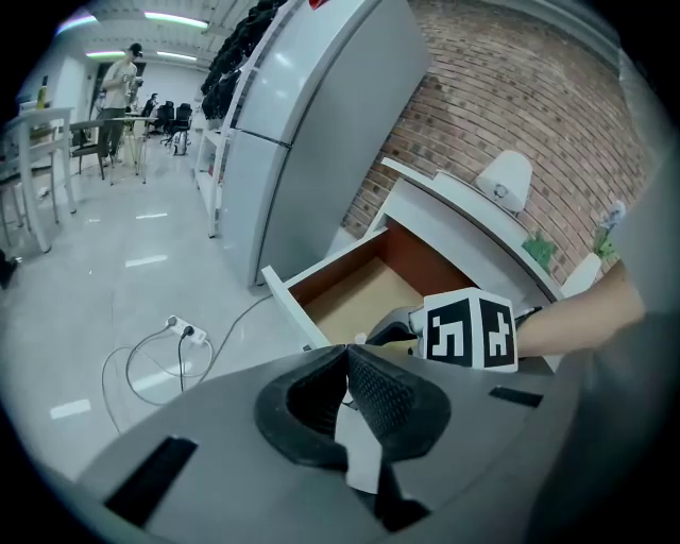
**is the spot at pixel x=405, y=277 more distant from the lens than the spot at pixel x=309, y=270**
Yes

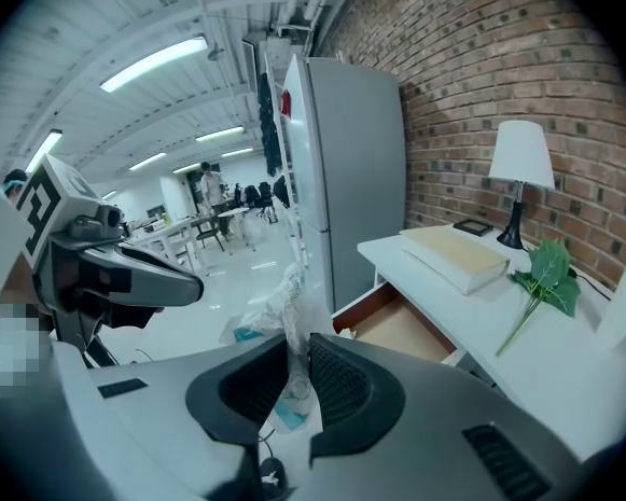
**is the spot at pixel x=171, y=188 more distant from the lens than the spot at pixel x=409, y=163**
Yes

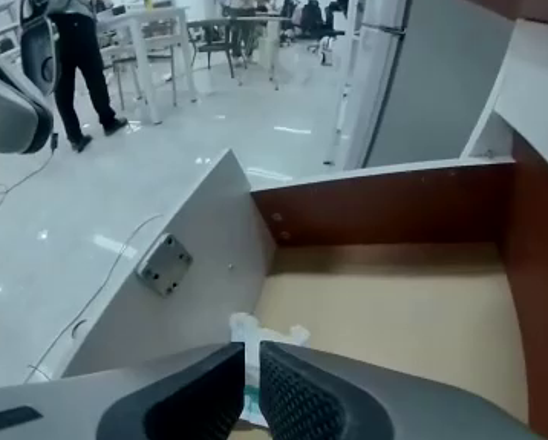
**is the spot at pixel x=215, y=220 more distant from the lens than the spot at pixel x=270, y=190**
No

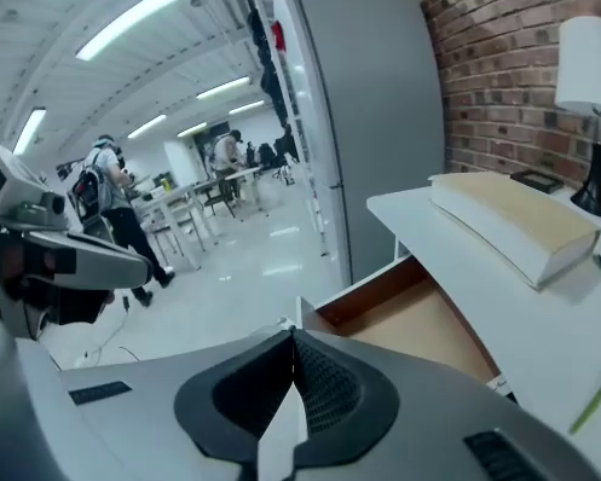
**is the spot at pixel x=425, y=280 more distant from the lens than the spot at pixel x=224, y=184**
No

